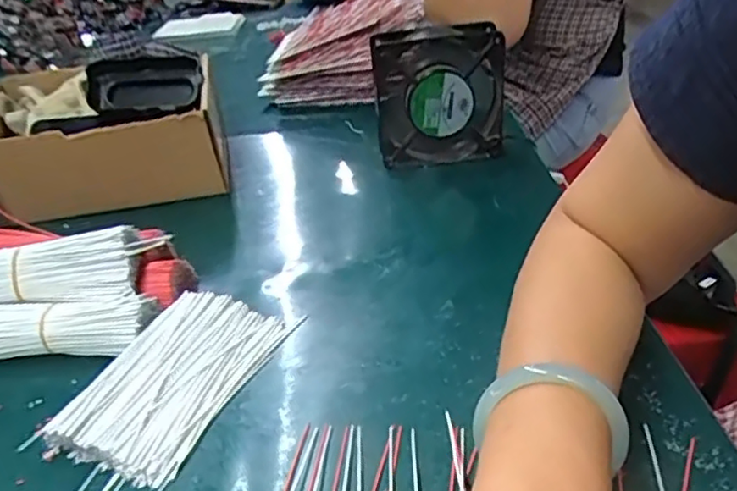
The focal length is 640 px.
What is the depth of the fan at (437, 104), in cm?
60.8
